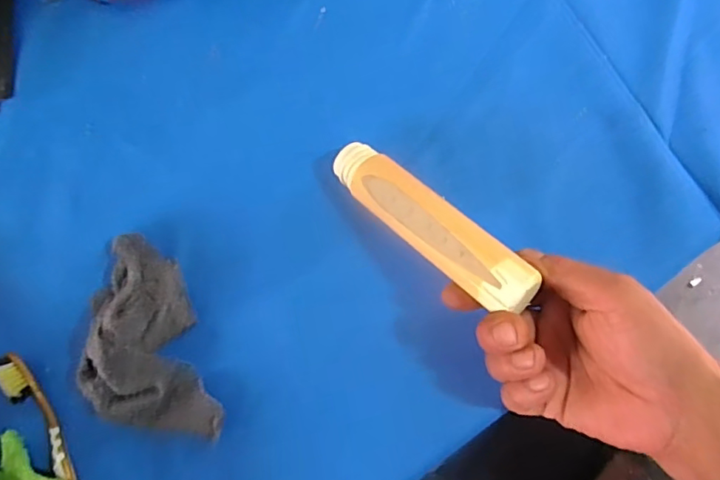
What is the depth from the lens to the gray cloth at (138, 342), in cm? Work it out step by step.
Edges: (140, 234), (140, 429)
True size across the view ≈ 12.1 cm
Size in the image = 429 - 234 = 195 px
Focal length ≈ 530 px
Distance = focal length * true size / size in the image = 530 * 12.1 / 195 = 32.9 cm
